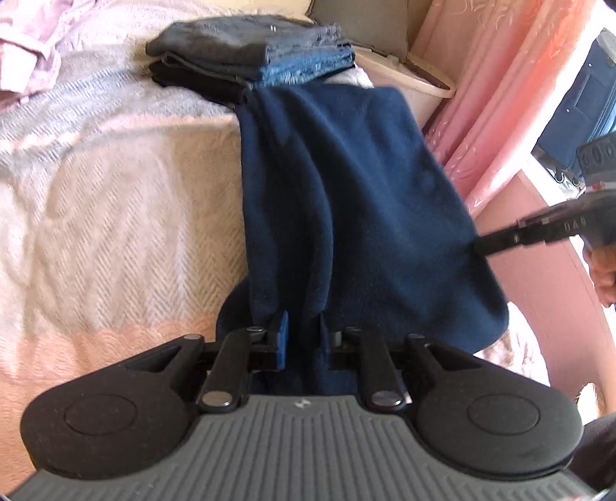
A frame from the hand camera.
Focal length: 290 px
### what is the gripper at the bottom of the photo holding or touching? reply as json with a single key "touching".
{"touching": "dark navy fabric"}

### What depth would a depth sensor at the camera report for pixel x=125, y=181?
The depth is 10.0 inches.

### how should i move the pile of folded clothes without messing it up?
support it from underneath and keep it level so the folds stay in place.

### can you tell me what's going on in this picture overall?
some laundry looks like it's being handled on a bed with a pale, pinkish cover, with a dark piece of clothing spread out near the gripper and a stack of folded dark clothes behind it. another black gripper reaches in from the right. there's a pink curtain and a pale container in the background.

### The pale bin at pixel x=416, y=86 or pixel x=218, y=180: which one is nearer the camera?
Pixel x=218, y=180 is nearer.

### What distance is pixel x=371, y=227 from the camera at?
Approximately 7.2 inches.

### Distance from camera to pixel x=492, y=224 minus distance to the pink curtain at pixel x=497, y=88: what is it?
Something like 8.2 inches.

